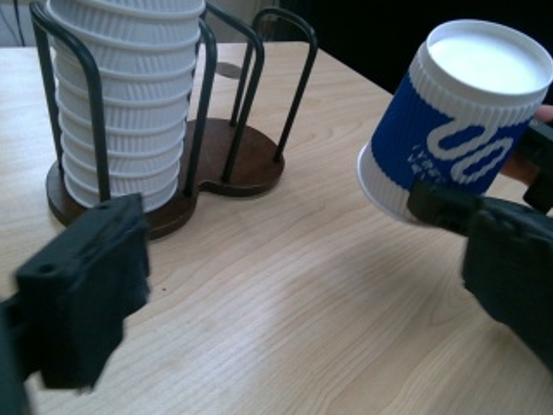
Q: Tell me which of the spot at (526, 111) and the spot at (203, 201) is more distant from the lens.
A: the spot at (203, 201)
Q: Which is further off, the cup near (455, 121) or the spot at (237, 227)?
A: the spot at (237, 227)
Q: What's the depth of the spot at (182, 381) in this frame?
A: 196 millimetres
Q: Let me check the distance from the cup near (455, 121) to the spot at (37, 123).
A: 324 millimetres
